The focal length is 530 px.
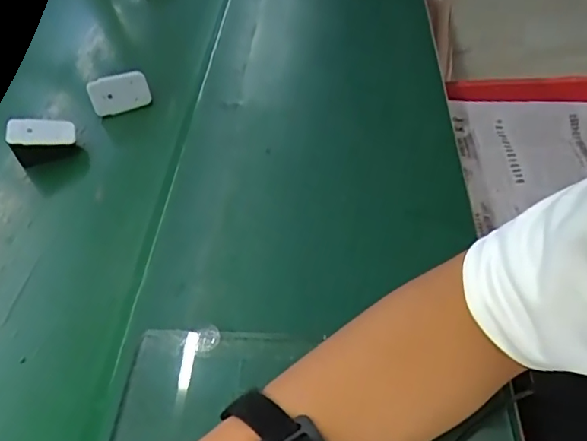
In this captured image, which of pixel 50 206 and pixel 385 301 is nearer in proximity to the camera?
pixel 385 301

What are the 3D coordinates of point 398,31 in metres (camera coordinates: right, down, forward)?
(0.148, -0.267, 0.748)

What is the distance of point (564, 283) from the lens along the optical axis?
0.274 m

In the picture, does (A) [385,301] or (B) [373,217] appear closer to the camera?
(A) [385,301]

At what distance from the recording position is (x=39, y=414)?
39.8 cm

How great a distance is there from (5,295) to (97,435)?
0.179 metres

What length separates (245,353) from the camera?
40.1cm

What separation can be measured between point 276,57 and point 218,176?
0.258 meters

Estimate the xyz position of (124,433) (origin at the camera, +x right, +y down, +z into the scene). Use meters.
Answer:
(-0.117, 0.148, 0.367)

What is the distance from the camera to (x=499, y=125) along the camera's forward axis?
0.843 metres

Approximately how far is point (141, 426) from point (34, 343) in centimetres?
14.1

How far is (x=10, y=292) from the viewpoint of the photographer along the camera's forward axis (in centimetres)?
48.1

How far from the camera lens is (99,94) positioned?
2.101ft

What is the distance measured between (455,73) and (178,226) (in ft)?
5.052

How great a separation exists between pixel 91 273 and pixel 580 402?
1.382 feet

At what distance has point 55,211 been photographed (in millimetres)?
553

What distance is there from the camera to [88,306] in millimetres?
471

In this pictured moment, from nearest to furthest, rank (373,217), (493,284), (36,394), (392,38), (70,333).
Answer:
1. (493,284)
2. (36,394)
3. (70,333)
4. (373,217)
5. (392,38)

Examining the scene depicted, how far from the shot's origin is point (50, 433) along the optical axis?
386 millimetres

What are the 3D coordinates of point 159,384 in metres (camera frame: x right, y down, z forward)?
(-0.097, 0.118, 0.382)

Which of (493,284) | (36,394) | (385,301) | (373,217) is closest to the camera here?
(493,284)

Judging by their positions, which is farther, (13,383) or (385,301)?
(13,383)

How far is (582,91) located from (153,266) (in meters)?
0.690
